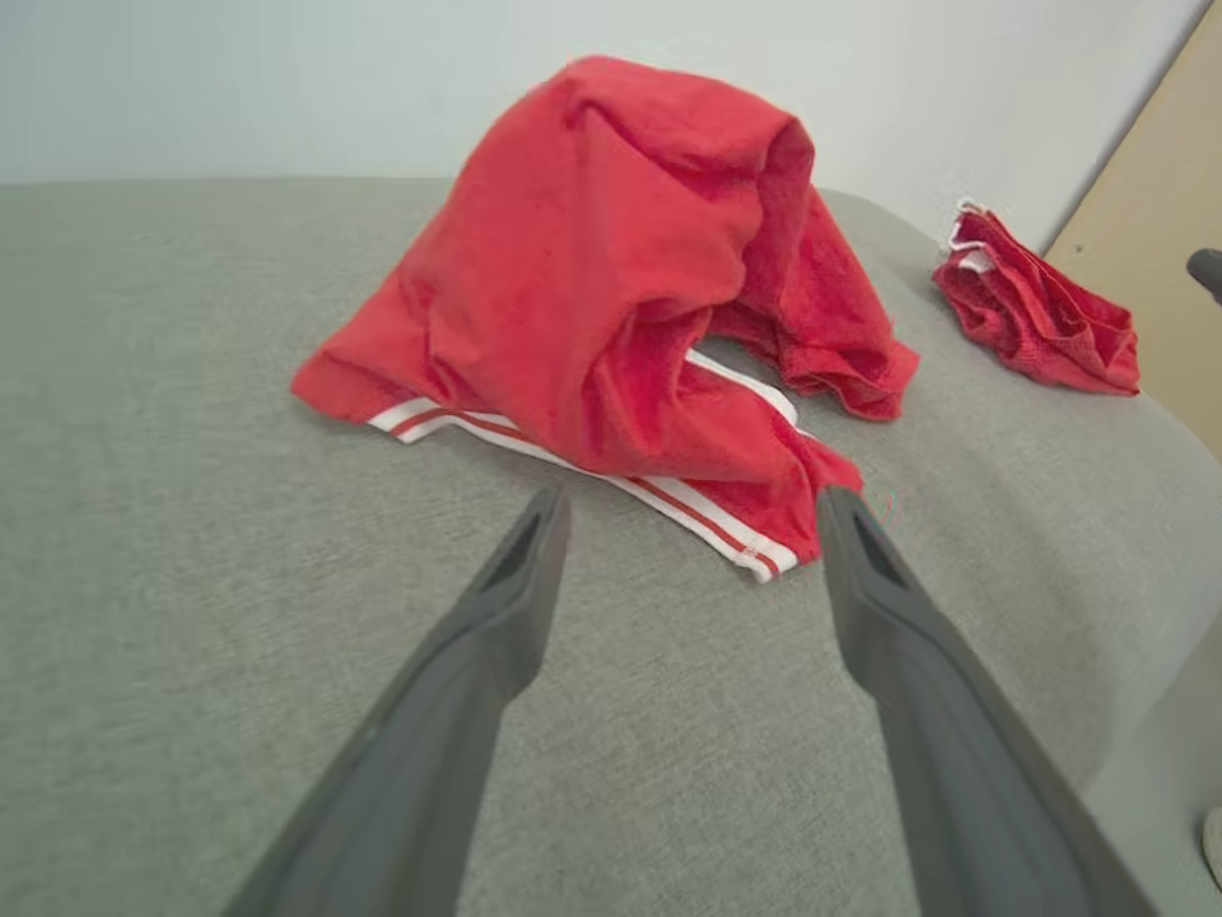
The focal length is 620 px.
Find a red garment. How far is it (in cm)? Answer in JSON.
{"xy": [629, 237], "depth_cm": 18.1}
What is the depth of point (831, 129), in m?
0.767
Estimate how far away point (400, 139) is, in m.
0.509
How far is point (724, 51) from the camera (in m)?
0.619
